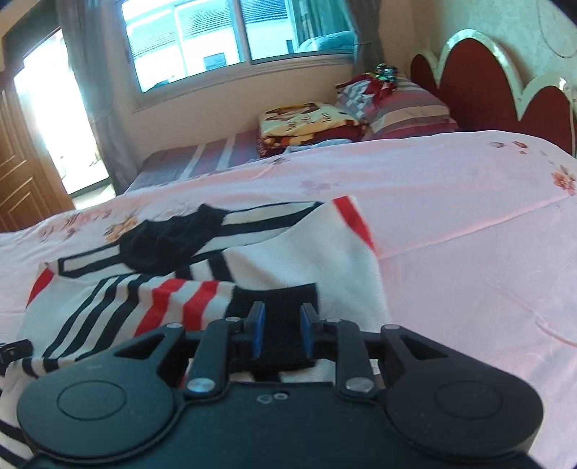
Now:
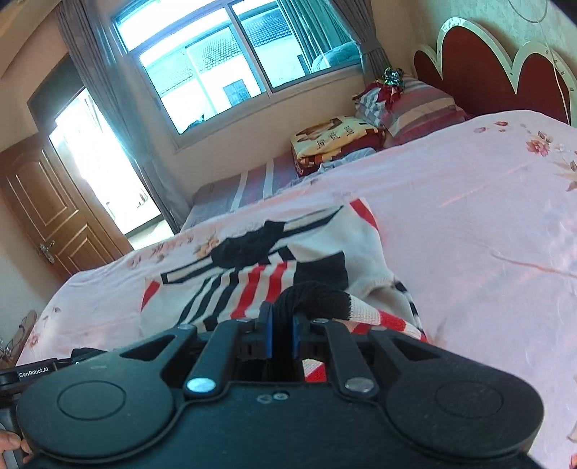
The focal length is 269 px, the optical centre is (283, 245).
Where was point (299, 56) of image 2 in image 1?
[289, 40]
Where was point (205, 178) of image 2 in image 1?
[159, 144]
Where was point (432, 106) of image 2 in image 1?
[424, 111]
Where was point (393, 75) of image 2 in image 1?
[387, 71]
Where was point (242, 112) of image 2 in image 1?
[214, 79]
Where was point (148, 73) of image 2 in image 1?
[127, 27]
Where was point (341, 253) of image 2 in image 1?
[311, 287]
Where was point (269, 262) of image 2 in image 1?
[190, 276]
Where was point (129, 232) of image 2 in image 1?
[75, 192]
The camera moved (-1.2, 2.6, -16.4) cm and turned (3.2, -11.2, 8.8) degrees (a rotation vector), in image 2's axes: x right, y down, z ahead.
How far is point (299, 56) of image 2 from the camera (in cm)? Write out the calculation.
In image 1: (289, 40)
Lens distortion: too large to triangulate
Depth ≈ 258.8 cm
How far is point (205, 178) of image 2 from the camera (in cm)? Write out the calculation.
In image 1: (159, 144)
Lens distortion: too large to triangulate
Depth ≈ 205.8 cm
